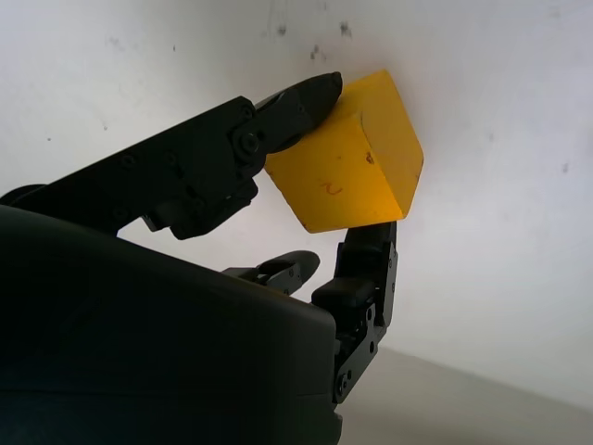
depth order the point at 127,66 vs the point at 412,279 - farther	The point at 412,279
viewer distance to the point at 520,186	22.4 centimeters
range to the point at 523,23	14.4 centimeters
